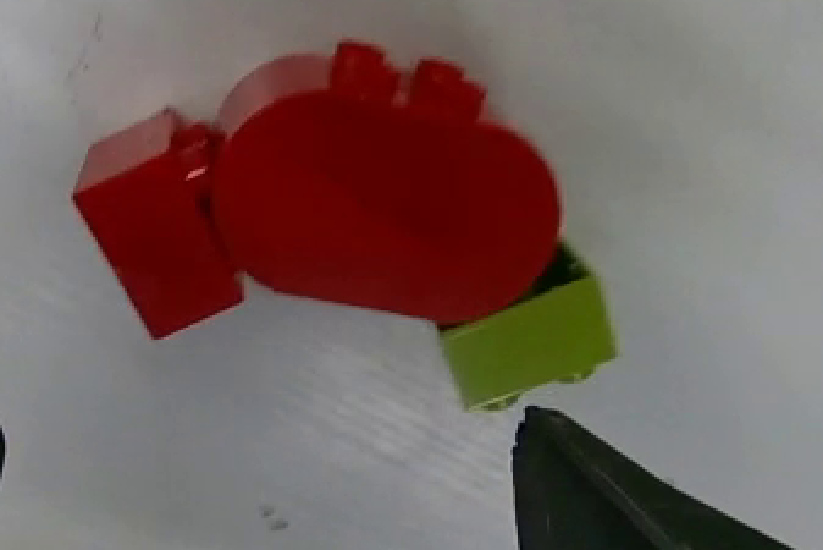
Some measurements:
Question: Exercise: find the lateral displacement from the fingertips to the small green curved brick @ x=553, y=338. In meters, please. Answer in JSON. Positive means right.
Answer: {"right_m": 0.059}

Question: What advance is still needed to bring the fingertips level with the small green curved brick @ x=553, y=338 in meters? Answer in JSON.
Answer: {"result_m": 0.032}

